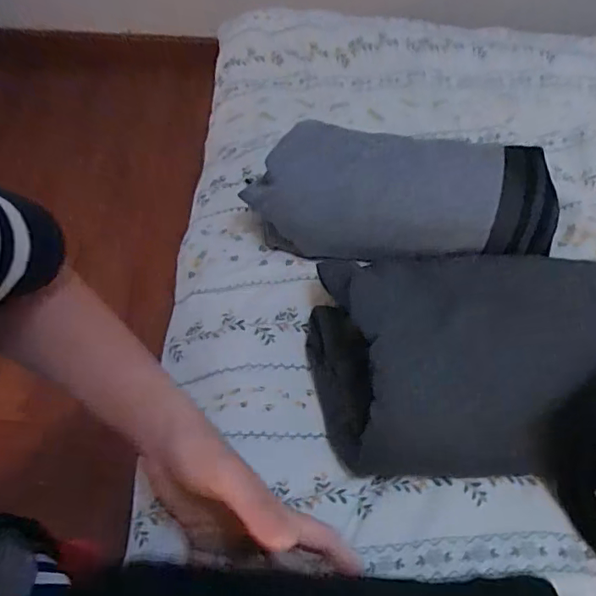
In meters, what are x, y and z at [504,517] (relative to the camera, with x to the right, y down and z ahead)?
(0.154, 0.165, 0.395)

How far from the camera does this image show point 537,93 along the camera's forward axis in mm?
662

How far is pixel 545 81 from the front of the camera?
0.670 meters

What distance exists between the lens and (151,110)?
3.927 ft

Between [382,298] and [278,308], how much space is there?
105 mm

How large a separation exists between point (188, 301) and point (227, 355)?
8.5 cm

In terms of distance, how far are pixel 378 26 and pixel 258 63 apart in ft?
0.573

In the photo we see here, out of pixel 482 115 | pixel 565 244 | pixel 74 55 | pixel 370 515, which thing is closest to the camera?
pixel 370 515

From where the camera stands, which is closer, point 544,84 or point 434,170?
point 434,170

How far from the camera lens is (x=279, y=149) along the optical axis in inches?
19.89

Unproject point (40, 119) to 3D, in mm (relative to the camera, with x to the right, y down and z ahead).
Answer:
(-639, -442, 1307)

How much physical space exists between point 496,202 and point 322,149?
0.169m

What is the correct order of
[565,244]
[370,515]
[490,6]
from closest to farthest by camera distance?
[370,515]
[565,244]
[490,6]

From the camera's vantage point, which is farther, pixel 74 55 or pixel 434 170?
pixel 74 55

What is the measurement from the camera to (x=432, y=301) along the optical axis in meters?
0.432

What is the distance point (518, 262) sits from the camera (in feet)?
1.534

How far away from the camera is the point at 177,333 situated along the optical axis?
0.504 metres

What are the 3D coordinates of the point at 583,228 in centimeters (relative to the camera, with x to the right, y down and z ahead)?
(29.8, -7.3, 55.0)

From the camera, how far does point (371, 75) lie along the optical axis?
0.685 m

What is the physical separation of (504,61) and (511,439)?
0.516m

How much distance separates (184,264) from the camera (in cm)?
54.1

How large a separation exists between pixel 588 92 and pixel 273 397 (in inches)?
22.20

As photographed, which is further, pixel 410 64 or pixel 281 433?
pixel 410 64
